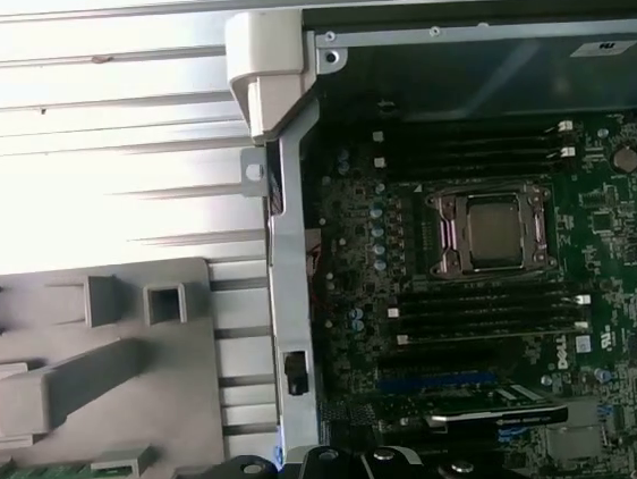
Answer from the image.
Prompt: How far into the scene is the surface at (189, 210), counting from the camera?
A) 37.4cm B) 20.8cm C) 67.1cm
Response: A

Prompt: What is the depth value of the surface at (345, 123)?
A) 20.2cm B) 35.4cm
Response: B

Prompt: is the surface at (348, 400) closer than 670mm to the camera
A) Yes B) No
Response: A

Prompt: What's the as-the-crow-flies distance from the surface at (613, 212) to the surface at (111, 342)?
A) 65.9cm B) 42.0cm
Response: B

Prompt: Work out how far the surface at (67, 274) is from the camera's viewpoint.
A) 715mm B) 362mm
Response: B

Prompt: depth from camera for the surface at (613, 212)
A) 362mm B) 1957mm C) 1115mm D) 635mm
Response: A

